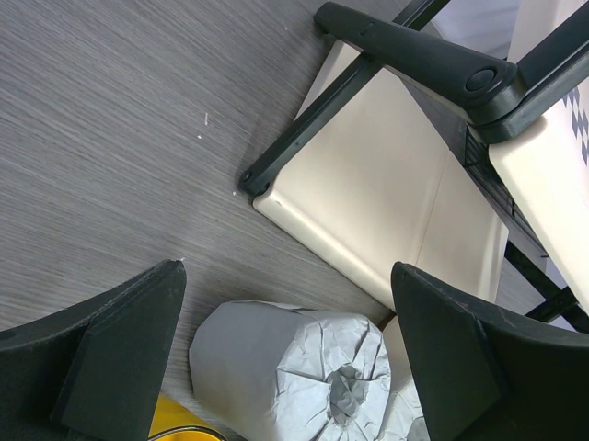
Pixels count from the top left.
What's the additional depth of the point at x=194, y=254 compared with the point at x=354, y=322, in centimetres? Roughly is fine. Reply in plain English. 5cm farther.
What's the z-distance of the yellow mug at x=170, y=415 from the camera, in centimetres? Roughly is fine. Reply in plain English. 20cm or so.
Estimate the camera's range to the point at x=114, y=354. In centimetres, please. Roughly is fine. Reply in plain English. About 9cm from the camera.
If I drew a straight line from the point at x=354, y=322 to the yellow mug at x=170, y=415, how long would it be, in centimetres? Roughly is fine. Reply in plain English. Looks like 12cm.
